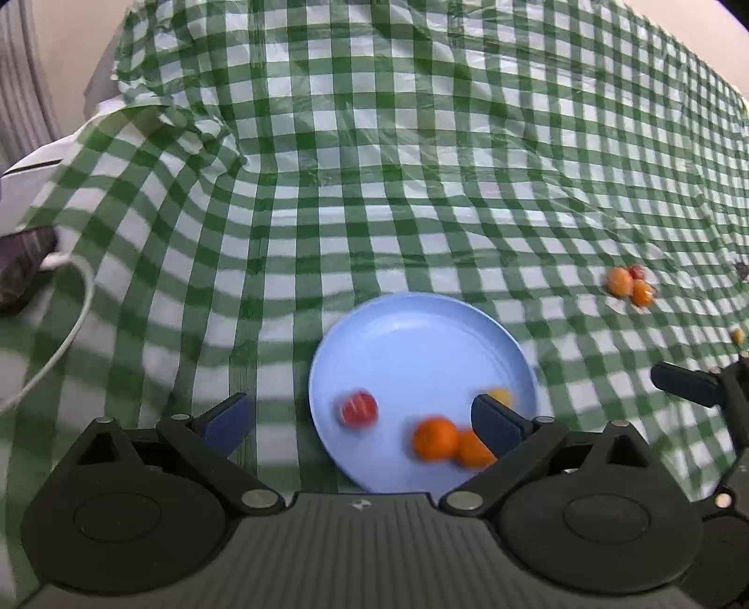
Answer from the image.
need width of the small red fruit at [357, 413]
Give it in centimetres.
3.0 cm
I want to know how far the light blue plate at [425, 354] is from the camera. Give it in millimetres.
322 mm
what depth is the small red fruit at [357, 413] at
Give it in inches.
10.4 in
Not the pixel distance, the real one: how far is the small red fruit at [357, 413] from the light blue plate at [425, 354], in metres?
0.093 m
